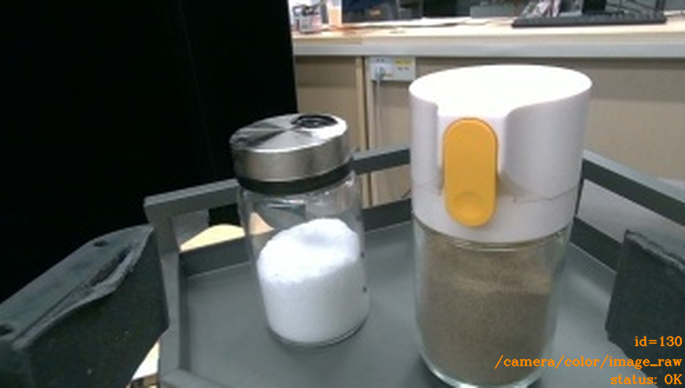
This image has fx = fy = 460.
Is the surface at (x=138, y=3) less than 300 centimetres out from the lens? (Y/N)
Y
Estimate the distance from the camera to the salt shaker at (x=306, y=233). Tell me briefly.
22.1 centimetres, roughly.
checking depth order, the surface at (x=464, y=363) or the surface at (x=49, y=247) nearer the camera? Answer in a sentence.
It's the surface at (x=464, y=363).
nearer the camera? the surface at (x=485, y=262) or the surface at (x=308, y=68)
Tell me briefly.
Going with the surface at (x=485, y=262).
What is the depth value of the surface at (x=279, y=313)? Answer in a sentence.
The depth is 24.0 centimetres.
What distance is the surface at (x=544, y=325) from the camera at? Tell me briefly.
Close to 19.3 centimetres.
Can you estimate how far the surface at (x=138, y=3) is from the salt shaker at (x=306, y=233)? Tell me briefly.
Straight line: 153.5 centimetres.
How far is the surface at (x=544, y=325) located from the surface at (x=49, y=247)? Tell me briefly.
Roughly 144.9 centimetres in a straight line.
